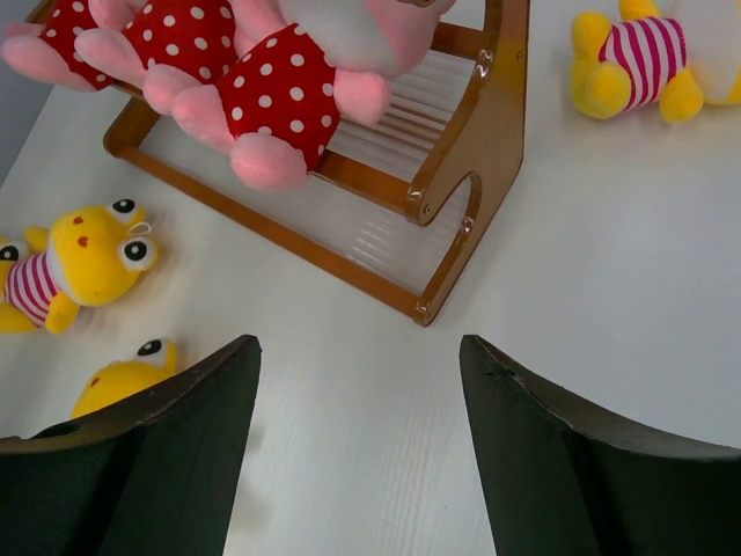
Compared with the pink-striped shirt at (650, 49), is the pink stuffed toy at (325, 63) further right or left in the photo? Return JSON.
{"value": "left"}
Would a 49cm advance of the gripper push its fingertips past the spot where they're even with the pink-striped shirt at (650, 49)? Return JSON.
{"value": true}
